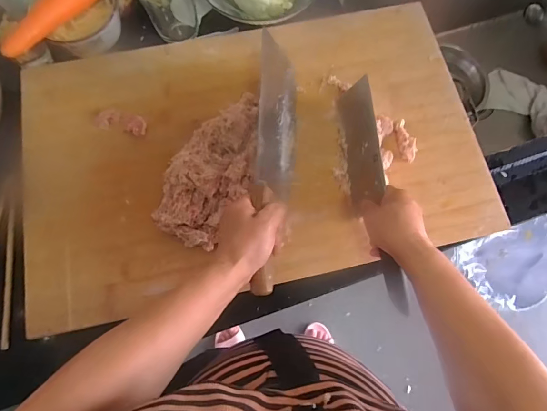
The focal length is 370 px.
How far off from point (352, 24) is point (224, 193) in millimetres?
340

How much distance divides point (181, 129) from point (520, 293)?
606 mm

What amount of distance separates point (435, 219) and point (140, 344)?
1.317ft

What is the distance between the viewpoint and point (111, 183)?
0.522 meters

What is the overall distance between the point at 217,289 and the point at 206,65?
14.67 inches

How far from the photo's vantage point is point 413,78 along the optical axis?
562 millimetres

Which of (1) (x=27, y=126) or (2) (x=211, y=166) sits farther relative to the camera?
(1) (x=27, y=126)

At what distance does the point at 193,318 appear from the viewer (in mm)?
336

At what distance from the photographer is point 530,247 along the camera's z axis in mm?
628

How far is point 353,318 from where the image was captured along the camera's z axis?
1177 mm

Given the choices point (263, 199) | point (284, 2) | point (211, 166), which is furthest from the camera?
point (284, 2)

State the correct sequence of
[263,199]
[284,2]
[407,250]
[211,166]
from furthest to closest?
[284,2]
[211,166]
[263,199]
[407,250]

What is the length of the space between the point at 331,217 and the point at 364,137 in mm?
118

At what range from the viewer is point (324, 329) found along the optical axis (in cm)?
115.3

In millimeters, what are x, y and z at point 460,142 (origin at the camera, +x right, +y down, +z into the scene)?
(275, -92, 530)

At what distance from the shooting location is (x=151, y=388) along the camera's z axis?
1.002 feet

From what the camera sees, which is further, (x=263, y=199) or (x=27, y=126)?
(x=27, y=126)

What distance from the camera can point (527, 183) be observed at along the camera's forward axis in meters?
0.536

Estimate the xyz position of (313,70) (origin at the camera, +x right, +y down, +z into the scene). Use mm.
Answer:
(62, -207, 558)

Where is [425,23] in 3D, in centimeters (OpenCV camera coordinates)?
(24.9, -29.6, 58.3)

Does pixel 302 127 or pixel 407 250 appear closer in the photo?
pixel 407 250

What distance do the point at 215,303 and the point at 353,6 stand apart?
21.65 inches

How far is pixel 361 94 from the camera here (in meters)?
0.490
